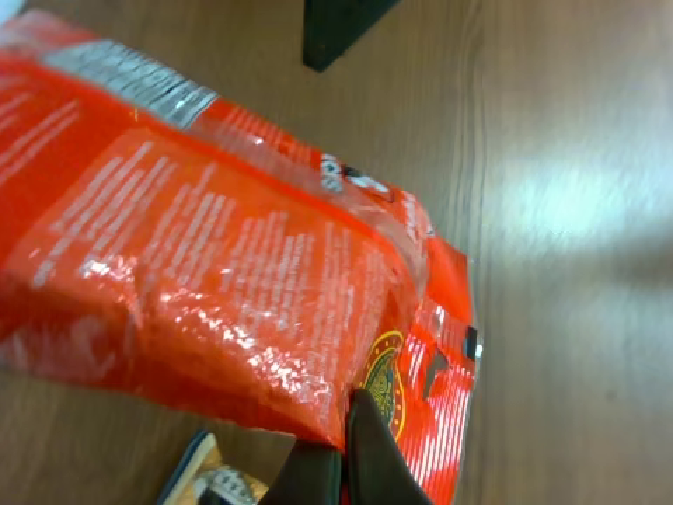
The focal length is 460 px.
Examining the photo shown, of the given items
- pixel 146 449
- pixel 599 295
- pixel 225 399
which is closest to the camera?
pixel 225 399

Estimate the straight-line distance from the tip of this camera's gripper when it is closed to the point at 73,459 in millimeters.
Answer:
249

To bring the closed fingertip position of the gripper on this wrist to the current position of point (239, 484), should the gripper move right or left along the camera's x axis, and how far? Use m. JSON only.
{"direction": "left", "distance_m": 0.053}

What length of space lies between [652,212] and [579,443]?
0.209 meters

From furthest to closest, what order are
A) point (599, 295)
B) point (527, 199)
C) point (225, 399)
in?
1. point (527, 199)
2. point (599, 295)
3. point (225, 399)

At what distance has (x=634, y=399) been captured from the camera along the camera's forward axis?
0.311 metres

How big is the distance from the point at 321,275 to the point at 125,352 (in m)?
0.040

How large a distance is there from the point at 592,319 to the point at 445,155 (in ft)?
0.563

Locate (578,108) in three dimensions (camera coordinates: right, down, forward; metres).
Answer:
(0.225, -0.134, 0.415)

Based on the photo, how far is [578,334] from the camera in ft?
1.070

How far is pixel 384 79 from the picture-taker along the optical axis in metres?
0.408

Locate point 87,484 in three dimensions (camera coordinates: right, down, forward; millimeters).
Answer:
(-143, 134, 264)

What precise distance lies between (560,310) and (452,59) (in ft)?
0.821

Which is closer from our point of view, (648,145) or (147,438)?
(147,438)

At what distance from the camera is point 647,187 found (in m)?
0.386

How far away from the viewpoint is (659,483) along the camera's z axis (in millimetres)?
290

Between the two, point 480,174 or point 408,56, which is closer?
point 480,174

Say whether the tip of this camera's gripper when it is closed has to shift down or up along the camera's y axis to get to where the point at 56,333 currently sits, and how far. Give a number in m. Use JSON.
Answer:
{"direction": "up", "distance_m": 0.020}

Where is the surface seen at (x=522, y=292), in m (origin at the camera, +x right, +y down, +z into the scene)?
(0.139, 0.030, 0.336)

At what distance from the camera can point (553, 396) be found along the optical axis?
30.7 centimetres

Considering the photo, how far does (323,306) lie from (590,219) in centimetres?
35.0

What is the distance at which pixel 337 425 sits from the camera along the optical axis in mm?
76

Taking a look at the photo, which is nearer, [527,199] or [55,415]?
[55,415]

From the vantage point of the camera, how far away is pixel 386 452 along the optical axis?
0.220 feet

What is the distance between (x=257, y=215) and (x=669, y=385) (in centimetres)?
35.1

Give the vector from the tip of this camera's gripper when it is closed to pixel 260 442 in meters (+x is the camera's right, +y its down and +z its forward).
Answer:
(-0.049, 0.083, 0.185)

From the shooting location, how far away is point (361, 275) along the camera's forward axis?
0.333 feet
